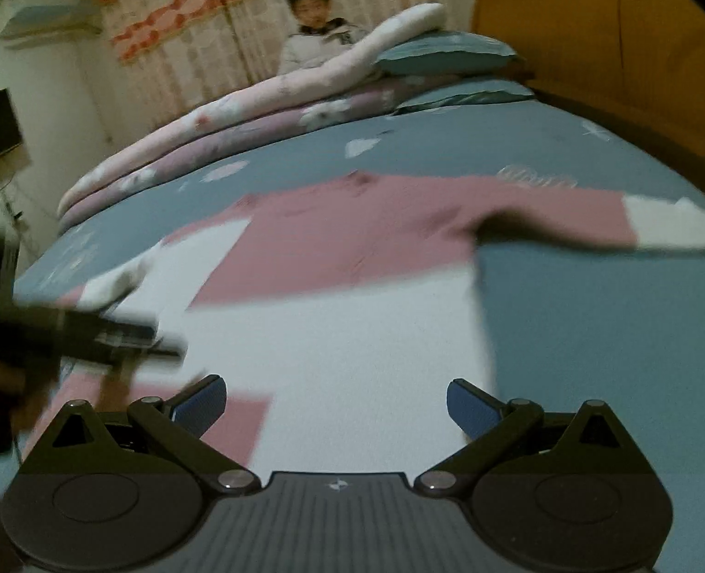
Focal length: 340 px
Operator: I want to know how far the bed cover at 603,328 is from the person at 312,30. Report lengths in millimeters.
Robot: 1745 mm
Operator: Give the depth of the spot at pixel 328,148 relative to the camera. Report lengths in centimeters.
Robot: 73.2 cm
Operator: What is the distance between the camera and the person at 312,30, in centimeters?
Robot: 133.0 cm
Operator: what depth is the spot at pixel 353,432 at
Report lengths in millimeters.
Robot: 187 mm
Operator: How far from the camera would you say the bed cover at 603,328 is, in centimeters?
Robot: 19.5 cm
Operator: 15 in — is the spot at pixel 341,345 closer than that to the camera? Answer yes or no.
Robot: yes
